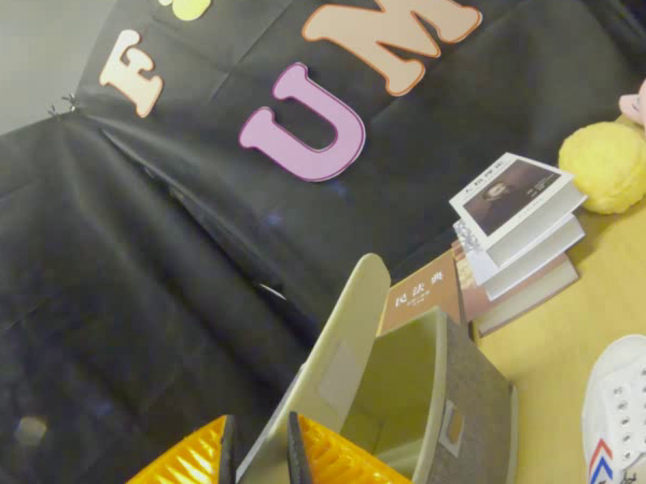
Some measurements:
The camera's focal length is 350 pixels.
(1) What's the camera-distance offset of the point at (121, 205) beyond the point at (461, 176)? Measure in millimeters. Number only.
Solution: 148
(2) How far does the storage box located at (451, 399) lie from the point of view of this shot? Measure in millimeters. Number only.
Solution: 214
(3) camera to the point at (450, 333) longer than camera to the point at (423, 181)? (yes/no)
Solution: no
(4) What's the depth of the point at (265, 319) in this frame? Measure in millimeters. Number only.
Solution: 1074
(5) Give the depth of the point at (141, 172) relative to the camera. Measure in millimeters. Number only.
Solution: 1137
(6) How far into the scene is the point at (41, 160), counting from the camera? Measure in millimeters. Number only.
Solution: 904
